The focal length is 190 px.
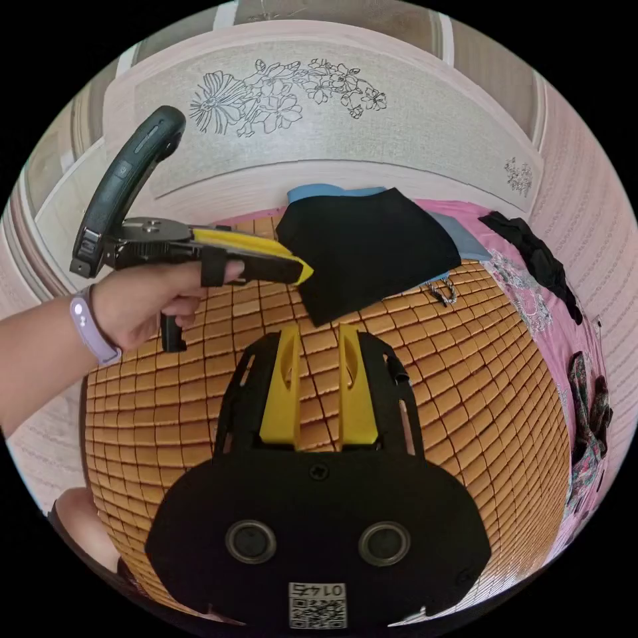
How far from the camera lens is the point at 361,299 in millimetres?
247

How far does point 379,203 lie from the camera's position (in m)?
0.367

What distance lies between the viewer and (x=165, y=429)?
0.513 feet
